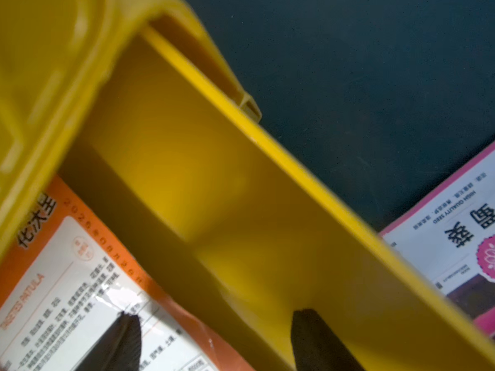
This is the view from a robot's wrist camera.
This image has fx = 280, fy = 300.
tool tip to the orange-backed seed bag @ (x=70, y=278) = 6.0cm
